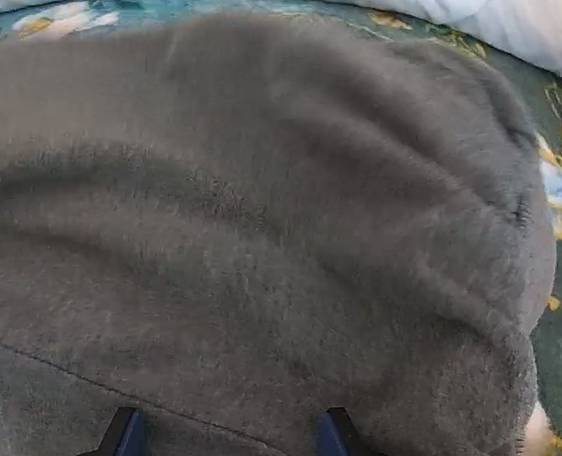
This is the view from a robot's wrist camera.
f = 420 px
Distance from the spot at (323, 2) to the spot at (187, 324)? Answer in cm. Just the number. 24
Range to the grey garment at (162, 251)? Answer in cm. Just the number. 13
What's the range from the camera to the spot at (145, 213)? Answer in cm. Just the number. 13
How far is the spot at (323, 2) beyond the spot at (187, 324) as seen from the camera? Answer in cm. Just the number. 14
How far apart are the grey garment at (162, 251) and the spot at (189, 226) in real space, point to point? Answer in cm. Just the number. 1
